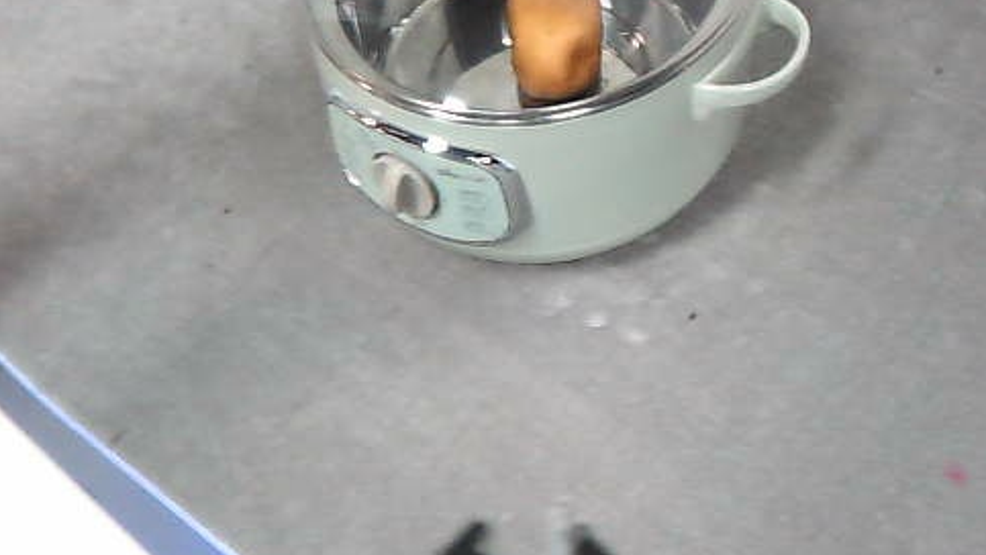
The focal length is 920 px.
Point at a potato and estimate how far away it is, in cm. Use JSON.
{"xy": [556, 21], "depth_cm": 49.1}
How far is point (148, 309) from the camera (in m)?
0.550
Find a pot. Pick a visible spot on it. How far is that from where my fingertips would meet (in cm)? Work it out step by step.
Where the fingertips would meet: at (534, 539), depth ≈ 13.4 cm
Pot: at (601, 182), depth ≈ 46.4 cm
Forward = object depth − fingertip depth = 46.4 − 13.4 = 33.0 cm
Right of the fingertips ≈ 3.3 cm
Down from the fingertips ≈ -11.7 cm
Distance = √(forward² + right² + down²) = √(33.0² + 3.3² + (-11.7)²) = 35.2 cm
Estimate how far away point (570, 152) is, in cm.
44.0
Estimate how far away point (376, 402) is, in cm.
51.0
